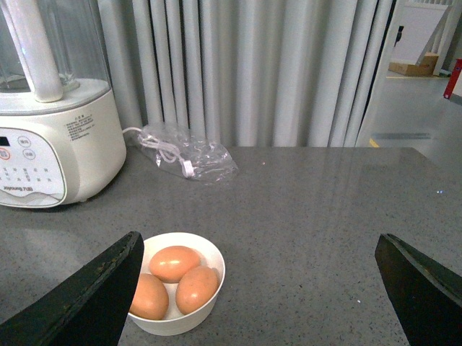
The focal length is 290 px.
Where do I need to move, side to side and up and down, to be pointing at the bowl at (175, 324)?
Left: 2.4 in and down: 7.2 in.
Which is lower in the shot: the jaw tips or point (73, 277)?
Point (73, 277).
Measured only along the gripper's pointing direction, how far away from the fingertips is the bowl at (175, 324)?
3.4 in.
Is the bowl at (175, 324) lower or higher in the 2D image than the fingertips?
Lower.
